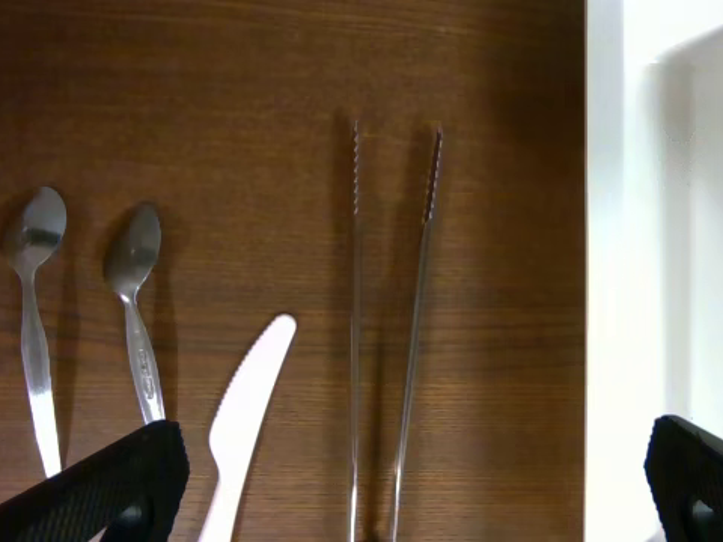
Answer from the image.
Query: hand lined up w/ the thin shiny metal utensil near (437,152) to within 2 inches? (yes/no)
Result: Yes
Query: What's the remaining forward stroke to the thin shiny metal utensil near (437,152), in inches? Just the number.
Result: 7.0
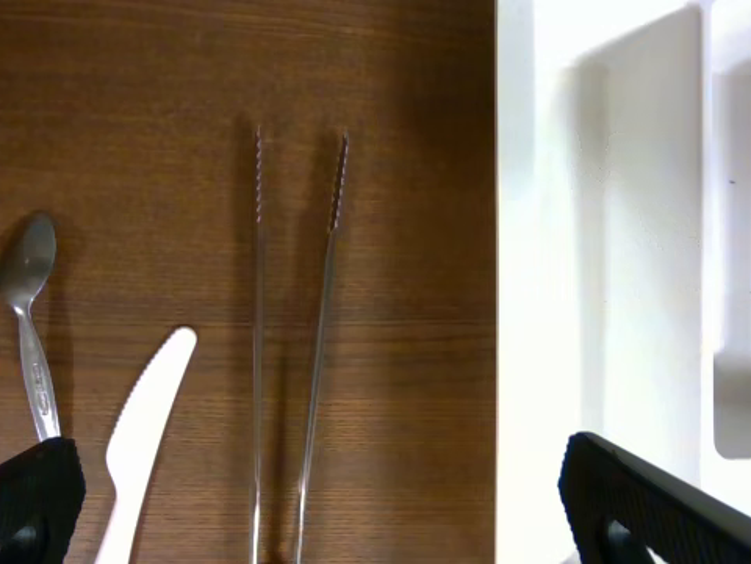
Query: What's the remaining forward stroke to the thin shiny metal utensil near (343,159), in inches? Just the number.
Result: 7.0
